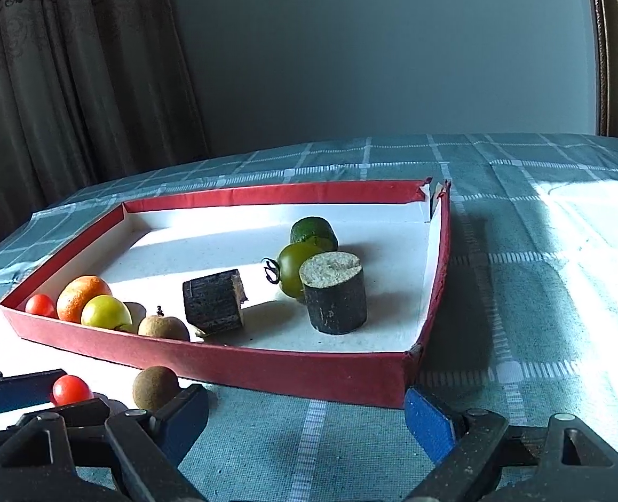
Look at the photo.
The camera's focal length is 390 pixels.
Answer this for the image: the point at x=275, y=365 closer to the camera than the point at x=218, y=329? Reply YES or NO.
YES.

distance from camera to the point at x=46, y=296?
10.9 inches.

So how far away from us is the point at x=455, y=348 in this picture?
7.6 inches.

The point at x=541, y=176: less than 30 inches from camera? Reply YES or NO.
YES.

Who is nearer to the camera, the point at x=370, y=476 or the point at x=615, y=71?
The point at x=370, y=476.

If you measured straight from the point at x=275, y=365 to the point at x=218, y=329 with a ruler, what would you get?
2.7 inches.

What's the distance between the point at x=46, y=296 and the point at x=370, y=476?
11.1 inches.

